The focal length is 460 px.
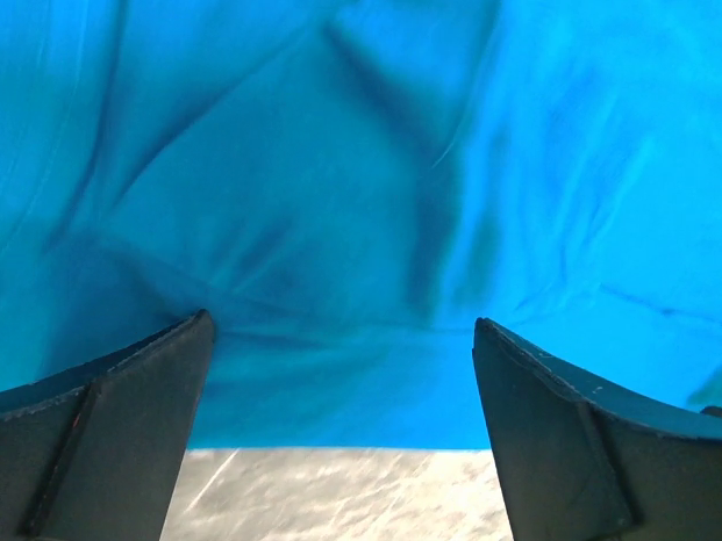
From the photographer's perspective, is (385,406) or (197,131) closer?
(197,131)

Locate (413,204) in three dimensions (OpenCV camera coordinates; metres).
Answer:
(0.019, -0.024, 0.168)

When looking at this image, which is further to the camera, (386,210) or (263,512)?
(263,512)

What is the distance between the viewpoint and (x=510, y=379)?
0.111m

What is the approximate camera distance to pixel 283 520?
8.29 inches

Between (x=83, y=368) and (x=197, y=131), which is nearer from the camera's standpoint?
(x=83, y=368)

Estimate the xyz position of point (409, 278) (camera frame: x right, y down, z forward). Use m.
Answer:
(0.019, 0.003, 0.181)

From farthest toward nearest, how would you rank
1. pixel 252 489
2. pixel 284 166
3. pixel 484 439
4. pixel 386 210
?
pixel 484 439
pixel 252 489
pixel 386 210
pixel 284 166

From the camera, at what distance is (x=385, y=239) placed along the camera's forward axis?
0.556 ft

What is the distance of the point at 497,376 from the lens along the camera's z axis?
4.83 inches

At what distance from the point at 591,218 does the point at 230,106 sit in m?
0.168

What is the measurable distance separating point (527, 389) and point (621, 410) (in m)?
0.027

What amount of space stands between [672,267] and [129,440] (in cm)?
28.0

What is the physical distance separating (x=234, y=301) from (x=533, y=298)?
141 mm

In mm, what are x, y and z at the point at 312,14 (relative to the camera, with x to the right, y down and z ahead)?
(-14, -72, 128)

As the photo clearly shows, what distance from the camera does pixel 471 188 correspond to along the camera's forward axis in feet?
0.577

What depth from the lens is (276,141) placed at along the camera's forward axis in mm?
138

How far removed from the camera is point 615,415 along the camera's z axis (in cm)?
7.1

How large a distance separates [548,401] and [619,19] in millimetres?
160

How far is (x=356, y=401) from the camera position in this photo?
19.7cm

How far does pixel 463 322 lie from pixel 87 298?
146mm

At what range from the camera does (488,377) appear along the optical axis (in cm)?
13.0

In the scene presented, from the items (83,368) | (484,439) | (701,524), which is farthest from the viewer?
(484,439)
